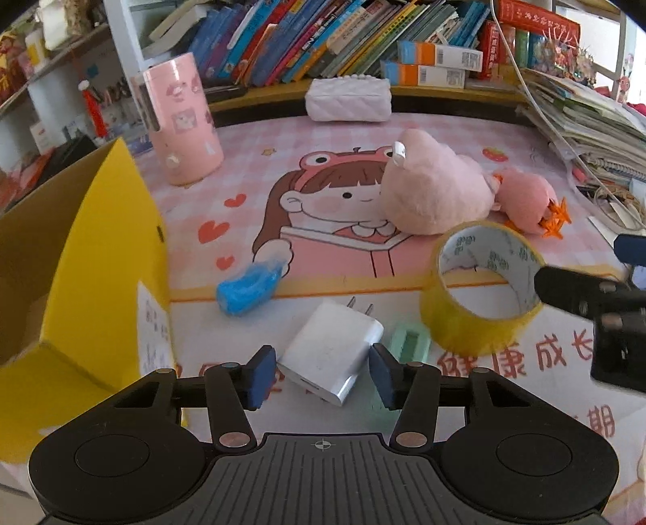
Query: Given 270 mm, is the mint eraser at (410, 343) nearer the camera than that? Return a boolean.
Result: True
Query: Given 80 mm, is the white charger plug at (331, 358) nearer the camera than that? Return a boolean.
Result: False
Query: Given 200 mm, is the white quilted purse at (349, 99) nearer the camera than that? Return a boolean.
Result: False
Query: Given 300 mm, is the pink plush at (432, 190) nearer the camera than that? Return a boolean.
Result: True
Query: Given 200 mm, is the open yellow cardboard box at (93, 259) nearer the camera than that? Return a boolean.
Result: True
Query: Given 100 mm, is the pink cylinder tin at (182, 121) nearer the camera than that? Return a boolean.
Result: False
